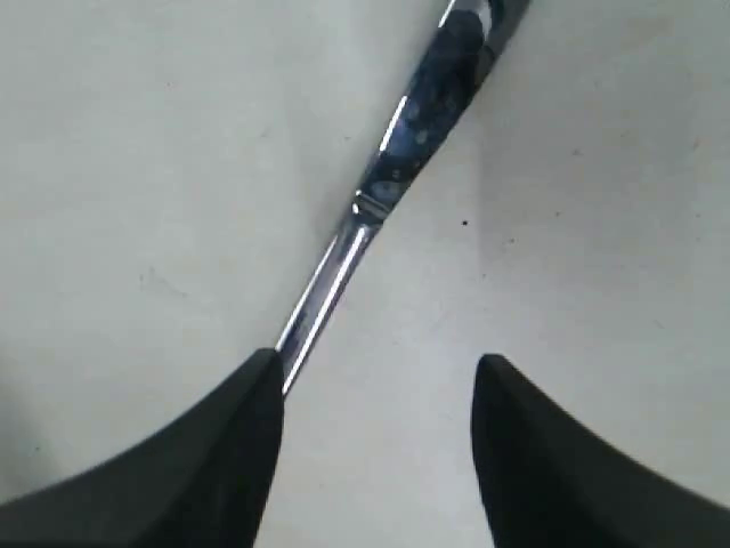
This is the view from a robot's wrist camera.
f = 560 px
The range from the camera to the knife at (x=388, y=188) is 15.6 cm.
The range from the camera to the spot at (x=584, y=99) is 14.1 cm.
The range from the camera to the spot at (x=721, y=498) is 17.7 cm.
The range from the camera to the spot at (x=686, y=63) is 13.4 cm.
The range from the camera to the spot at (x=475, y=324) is 16.8 cm.
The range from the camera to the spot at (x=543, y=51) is 13.8 cm.
